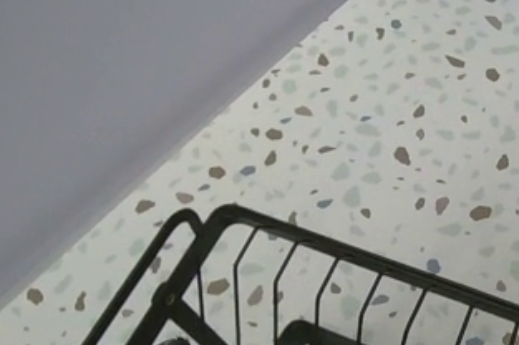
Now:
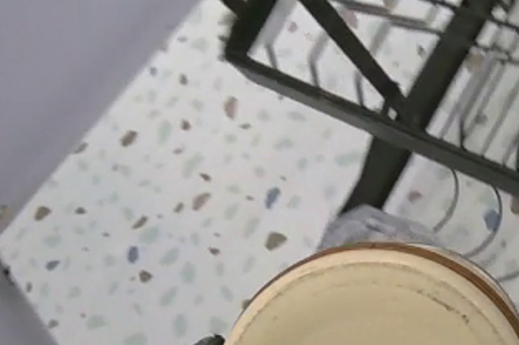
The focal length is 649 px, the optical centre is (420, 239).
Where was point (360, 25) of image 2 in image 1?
out of view
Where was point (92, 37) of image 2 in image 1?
out of view
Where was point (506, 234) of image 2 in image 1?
out of view
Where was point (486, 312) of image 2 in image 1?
out of view
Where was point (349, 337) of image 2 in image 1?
out of view
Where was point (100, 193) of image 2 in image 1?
out of view
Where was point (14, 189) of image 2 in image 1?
out of view
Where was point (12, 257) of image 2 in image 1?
out of view
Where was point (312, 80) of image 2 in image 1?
out of view
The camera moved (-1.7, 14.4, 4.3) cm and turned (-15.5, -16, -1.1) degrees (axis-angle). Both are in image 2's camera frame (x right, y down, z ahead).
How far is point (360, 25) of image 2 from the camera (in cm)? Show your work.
In image 1: out of view, so can't triangulate
Depth ≈ 56.4 cm
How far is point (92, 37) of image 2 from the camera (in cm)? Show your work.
In image 1: out of view, so can't triangulate
Depth ≈ 60.9 cm
